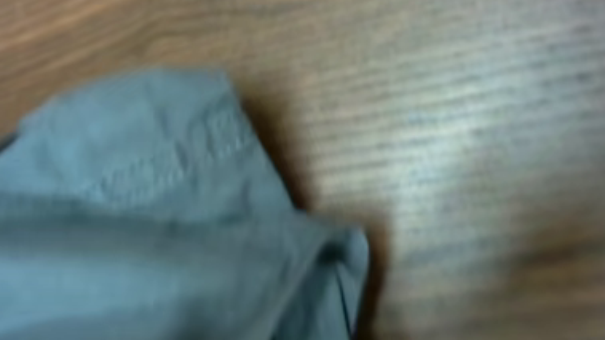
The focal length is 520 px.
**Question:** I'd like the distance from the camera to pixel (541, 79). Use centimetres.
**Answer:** 14.3 centimetres

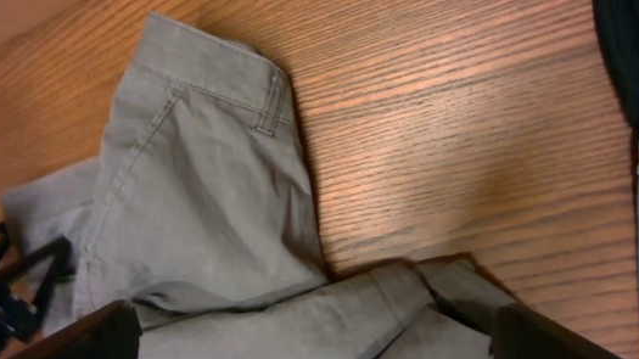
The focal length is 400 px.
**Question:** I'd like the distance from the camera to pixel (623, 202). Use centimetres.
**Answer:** 23.0 centimetres

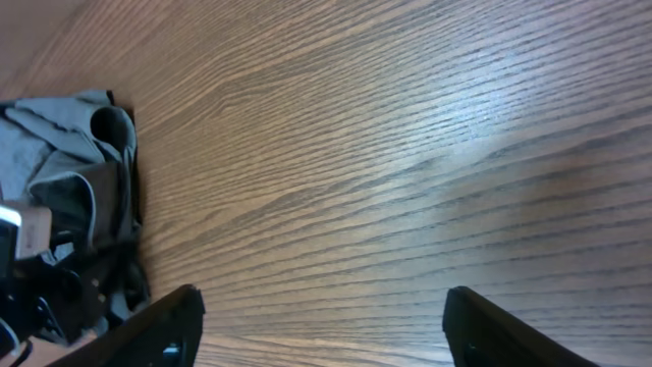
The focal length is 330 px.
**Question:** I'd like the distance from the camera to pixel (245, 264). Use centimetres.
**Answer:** 29.2 centimetres

